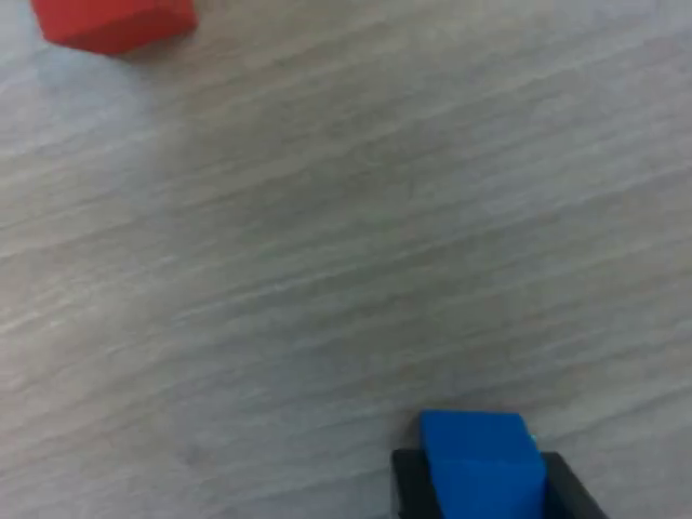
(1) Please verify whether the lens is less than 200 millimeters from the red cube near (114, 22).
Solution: yes
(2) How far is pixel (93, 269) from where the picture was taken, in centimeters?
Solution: Pixel (93, 269) sits about 17.1 centimeters away.
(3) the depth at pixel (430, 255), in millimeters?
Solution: Pixel (430, 255) sits about 164 millimeters away.
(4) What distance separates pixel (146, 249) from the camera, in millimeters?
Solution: Pixel (146, 249) sits about 169 millimeters away.
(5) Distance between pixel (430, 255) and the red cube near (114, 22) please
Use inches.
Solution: Best guess: 3.4 inches.
